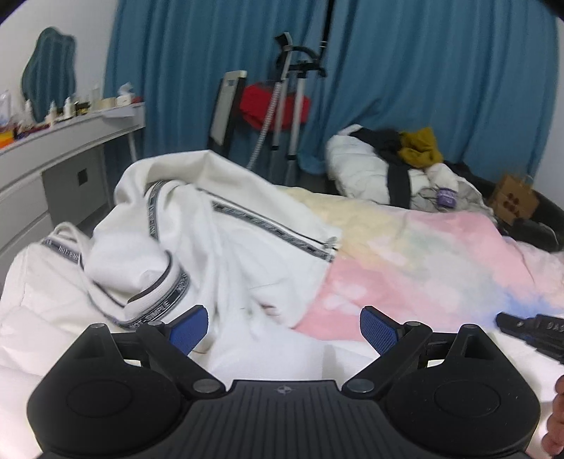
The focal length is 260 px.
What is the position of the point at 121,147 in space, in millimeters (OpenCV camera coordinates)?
(-1167, -710, 1550)

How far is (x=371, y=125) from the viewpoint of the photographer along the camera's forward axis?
4.528ft

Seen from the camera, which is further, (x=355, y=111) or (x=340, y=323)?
(x=355, y=111)

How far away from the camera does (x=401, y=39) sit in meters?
1.057

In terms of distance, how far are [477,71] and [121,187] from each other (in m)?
1.916

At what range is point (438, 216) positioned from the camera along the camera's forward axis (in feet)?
2.004

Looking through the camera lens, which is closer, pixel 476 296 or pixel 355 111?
pixel 476 296

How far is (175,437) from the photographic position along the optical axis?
0.042 m

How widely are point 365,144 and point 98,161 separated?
1.791 metres

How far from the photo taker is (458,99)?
1.183 meters

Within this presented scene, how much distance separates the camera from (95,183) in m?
1.528

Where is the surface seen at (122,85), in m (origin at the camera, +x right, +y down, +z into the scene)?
(-1.030, -1.017, 1.220)

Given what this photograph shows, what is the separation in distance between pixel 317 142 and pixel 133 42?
4.836 feet

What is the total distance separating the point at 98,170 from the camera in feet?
5.002

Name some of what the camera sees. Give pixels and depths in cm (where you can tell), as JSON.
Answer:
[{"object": "garment steamer", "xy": [280, 106], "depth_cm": 127.4}, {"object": "white jacket", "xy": [197, 240]}, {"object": "grey dresser", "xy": [53, 166]}, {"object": "cardboard bag", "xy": [515, 203]}, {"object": "pastel bedspread", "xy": [423, 261], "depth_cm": 44.3}]

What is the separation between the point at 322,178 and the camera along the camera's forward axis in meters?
1.404

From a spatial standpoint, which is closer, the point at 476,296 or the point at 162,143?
the point at 476,296

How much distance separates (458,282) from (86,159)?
6.739ft
